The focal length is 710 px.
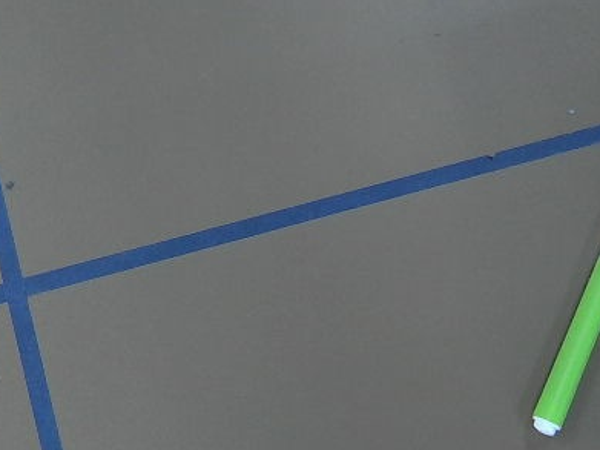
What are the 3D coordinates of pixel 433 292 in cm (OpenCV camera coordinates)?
(7.4, 3.7, 39.1)

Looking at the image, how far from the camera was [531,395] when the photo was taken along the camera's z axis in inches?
15.17

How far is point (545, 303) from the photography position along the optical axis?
393 millimetres

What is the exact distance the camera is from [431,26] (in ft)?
1.362

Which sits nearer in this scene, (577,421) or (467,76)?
(577,421)

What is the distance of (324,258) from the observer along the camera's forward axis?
39.2cm

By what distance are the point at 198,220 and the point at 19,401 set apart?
13.3 centimetres

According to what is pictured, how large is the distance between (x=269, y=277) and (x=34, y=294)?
0.125 meters

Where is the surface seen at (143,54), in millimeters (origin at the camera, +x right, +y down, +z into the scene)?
(-87, -95, 404)

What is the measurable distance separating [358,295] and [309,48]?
143 millimetres

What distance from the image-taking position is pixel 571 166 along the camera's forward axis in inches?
15.98

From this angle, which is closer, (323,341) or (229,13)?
(323,341)

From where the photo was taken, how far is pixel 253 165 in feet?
1.305

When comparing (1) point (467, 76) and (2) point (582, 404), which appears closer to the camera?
(2) point (582, 404)

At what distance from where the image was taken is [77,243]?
38.7 centimetres

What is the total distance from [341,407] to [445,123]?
0.170 m

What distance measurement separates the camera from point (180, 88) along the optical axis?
402 millimetres

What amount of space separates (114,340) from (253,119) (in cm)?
14.3

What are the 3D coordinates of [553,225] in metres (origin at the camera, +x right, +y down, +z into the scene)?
(0.144, 0.000, 0.400)

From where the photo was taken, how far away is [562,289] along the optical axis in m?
0.395

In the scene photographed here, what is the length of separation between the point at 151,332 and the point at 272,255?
77mm
